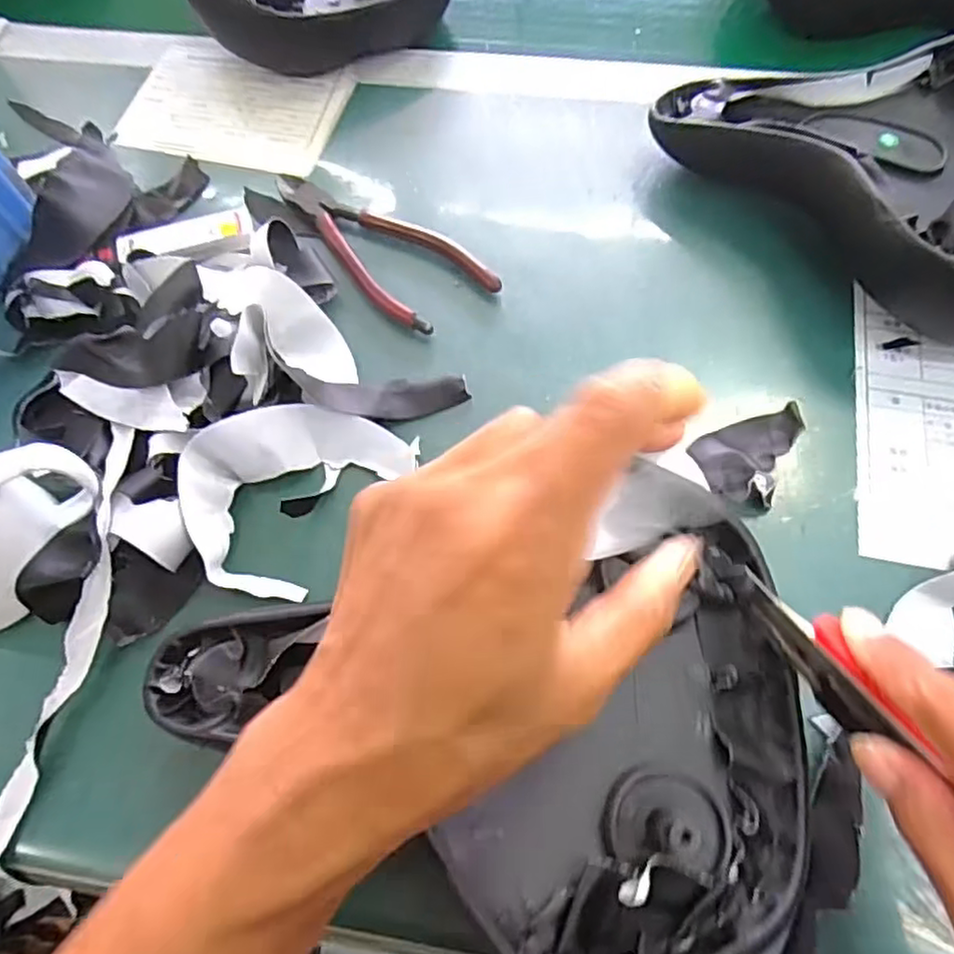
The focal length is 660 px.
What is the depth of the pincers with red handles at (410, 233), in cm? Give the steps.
Opposite edges: (281, 197), (501, 287)
Real size ≈ 14.3 cm
Size in pixels = √((501 − 281)² + (287 − 197)²) = 238 px
Distance = focal length × real size / size in pixels = 660 × 14.3 / 238 = 39.7 cm
